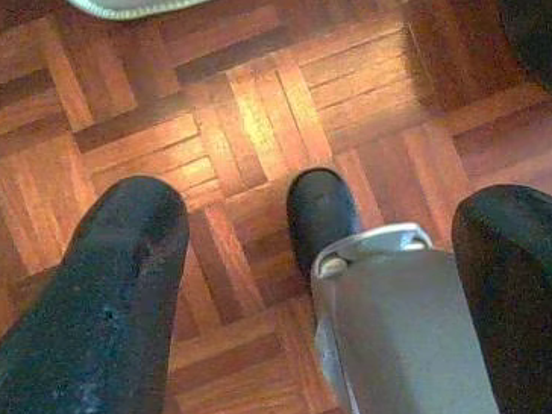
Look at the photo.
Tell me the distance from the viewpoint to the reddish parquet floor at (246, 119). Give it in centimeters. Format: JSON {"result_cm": 64.5}
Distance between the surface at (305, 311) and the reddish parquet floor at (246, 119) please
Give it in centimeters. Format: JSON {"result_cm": 21.0}
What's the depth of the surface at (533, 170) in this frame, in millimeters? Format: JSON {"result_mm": 652}
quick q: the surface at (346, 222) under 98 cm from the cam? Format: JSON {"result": true}
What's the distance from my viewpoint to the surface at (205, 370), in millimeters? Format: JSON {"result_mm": 657}
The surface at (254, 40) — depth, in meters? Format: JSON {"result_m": 0.638}
